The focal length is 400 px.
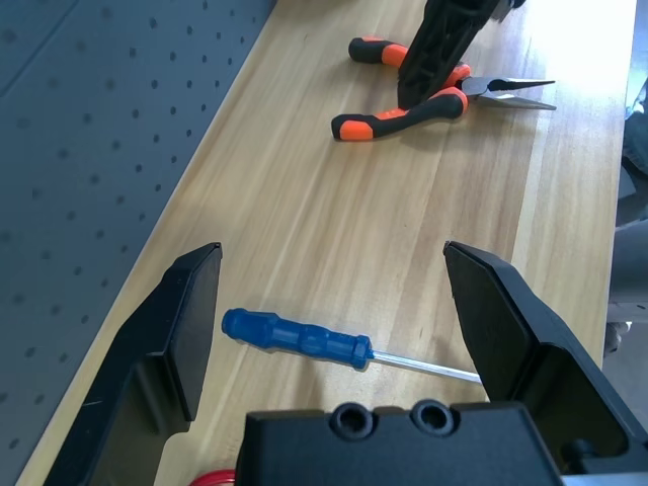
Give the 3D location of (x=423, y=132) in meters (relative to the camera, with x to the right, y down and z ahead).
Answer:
(0.075, -0.084, 0.295)

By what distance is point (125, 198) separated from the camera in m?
0.249

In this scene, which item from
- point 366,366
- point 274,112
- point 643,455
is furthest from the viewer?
point 274,112

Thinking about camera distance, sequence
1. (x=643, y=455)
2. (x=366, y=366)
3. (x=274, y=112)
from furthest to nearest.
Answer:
(x=274, y=112) → (x=366, y=366) → (x=643, y=455)

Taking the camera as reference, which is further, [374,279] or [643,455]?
[374,279]

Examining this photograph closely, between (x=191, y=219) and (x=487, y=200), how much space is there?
20.6cm

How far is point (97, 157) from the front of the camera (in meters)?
0.223

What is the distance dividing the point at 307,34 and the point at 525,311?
1.140 ft

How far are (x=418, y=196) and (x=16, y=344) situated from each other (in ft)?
0.802

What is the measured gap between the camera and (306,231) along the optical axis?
0.277 metres

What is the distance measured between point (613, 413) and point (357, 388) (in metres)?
0.176

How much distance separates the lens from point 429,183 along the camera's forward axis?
0.276 metres

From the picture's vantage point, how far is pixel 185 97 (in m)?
0.287

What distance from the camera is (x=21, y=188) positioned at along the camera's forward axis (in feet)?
0.609

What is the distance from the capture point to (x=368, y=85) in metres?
0.323

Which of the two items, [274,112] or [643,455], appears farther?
[274,112]

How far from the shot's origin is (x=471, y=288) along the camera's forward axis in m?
0.112

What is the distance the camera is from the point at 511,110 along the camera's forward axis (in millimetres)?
291

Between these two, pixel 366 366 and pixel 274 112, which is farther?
pixel 274 112

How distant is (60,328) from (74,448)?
0.189m

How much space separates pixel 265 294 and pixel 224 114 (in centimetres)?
16.1

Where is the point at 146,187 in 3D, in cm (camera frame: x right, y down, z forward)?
(-11.8, -3.9, 26.6)

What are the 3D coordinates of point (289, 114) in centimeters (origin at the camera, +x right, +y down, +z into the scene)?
(-2.7, -10.6, 32.3)
